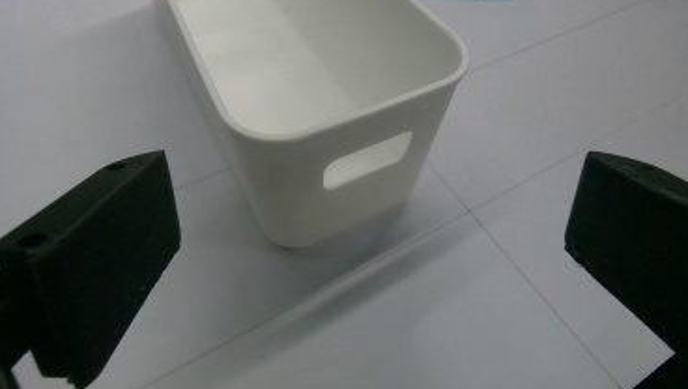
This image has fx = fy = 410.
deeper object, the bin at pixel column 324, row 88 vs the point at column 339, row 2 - the bin at pixel column 324, row 88
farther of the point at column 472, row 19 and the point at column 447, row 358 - the point at column 472, row 19
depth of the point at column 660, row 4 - 34.8 cm
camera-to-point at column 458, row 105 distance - 27.2 cm
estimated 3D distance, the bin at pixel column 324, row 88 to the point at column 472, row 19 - 14.7 cm
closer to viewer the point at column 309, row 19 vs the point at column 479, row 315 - the point at column 479, row 315
